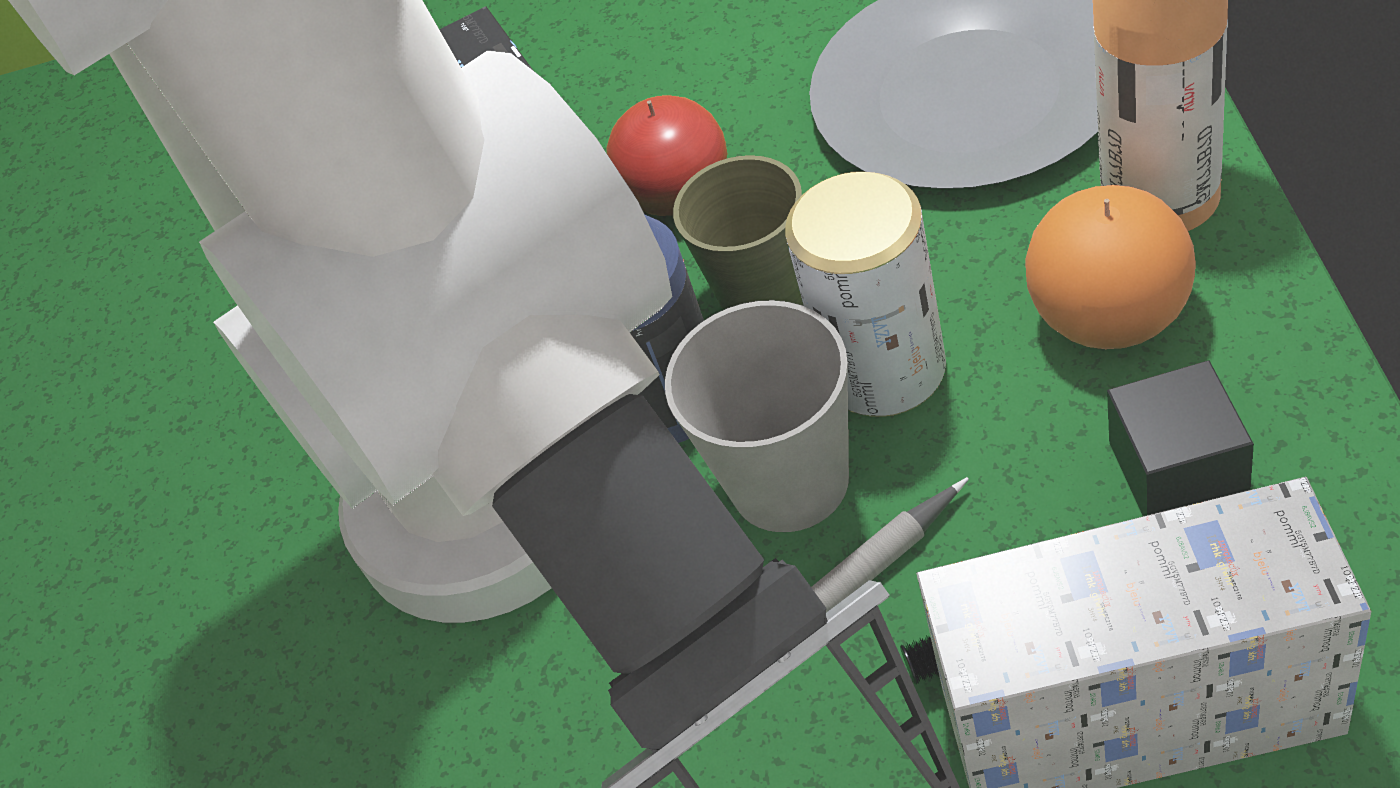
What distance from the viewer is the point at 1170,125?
32.51 inches

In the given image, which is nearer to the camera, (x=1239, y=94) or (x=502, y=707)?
(x=502, y=707)

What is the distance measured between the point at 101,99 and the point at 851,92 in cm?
56.2

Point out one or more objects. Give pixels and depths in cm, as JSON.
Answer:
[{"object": "block", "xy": [1179, 439], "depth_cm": 75.5}, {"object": "marker", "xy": [882, 549], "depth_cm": 79.0}]

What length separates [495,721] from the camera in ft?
2.613

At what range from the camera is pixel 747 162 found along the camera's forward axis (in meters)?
0.887

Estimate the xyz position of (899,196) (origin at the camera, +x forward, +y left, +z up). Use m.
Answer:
(0.782, -0.096, 0.095)

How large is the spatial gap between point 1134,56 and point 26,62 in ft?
2.772

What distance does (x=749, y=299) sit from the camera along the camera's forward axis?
2.906 ft

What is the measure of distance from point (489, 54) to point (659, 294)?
99mm

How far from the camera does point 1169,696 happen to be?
64.8cm

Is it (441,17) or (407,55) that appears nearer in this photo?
(407,55)

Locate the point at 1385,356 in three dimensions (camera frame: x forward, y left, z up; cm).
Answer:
(160.3, -67.4, 3.7)

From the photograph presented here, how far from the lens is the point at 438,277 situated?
499 millimetres

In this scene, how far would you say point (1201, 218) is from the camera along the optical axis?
2.905ft

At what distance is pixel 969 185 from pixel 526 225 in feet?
1.532

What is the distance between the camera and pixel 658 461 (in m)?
0.527

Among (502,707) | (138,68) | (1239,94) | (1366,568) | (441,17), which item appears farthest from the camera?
(1239,94)
